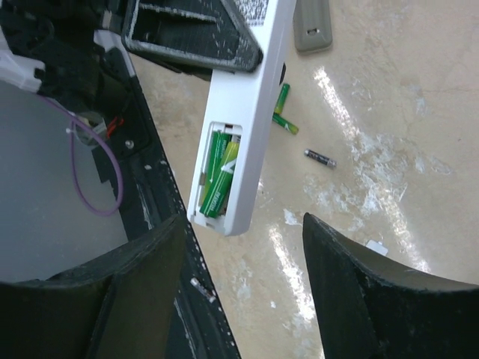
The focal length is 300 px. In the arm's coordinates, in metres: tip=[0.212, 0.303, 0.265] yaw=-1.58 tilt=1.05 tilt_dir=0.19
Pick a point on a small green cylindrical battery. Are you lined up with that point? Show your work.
Small green cylindrical battery: pixel (218, 190)
Going straight down, the gripper lands at: (250, 220)
Gap right in the image ~ -0.014 m
Gap up in the image ~ 0.016 m
Image right, in the arm's axes = (cos(yaw), sin(yaw)) = (cos(-1.58), sin(-1.58)) = (-0.009, -1.000)
Image up, in the arm's axes = (-sin(yaw), cos(yaw)) = (1.000, -0.009)
Move = gap right * image right + gap up * image up = -0.014 * (-0.009, -1.000) + 0.016 * (1.000, -0.009) = (0.016, 0.014) m
New position = tip + move = (0.212, 0.303) + (0.016, 0.014) = (0.228, 0.317) m
Distance to move = sqrt(0.016**2 + 0.014**2) = 0.021 m
Lined up (within 0.02 m)? 0.021 >= 0.02, so no
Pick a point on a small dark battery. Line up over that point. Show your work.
Small dark battery: pixel (326, 161)
Going straight down, the gripper lands at: (250, 220)
Gap right in the image ~ 0.030 m
Gap up in the image ~ 0.079 m
Image right, in the arm's axes = (cos(yaw), sin(yaw)) = (cos(-1.58), sin(-1.58)) = (-0.009, -1.000)
Image up, in the arm's axes = (-sin(yaw), cos(yaw)) = (1.000, -0.009)
Move = gap right * image right + gap up * image up = 0.030 * (-0.009, -1.000) + 0.079 * (1.000, -0.009) = (0.079, -0.031) m
New position = tip + move = (0.212, 0.303) + (0.079, -0.031) = (0.291, 0.272) m
Distance to move = sqrt(0.079**2 + (-0.031)**2) = 0.085 m
Lined up to begin with (within 0.02 m)? 0.085 >= 0.02, so no
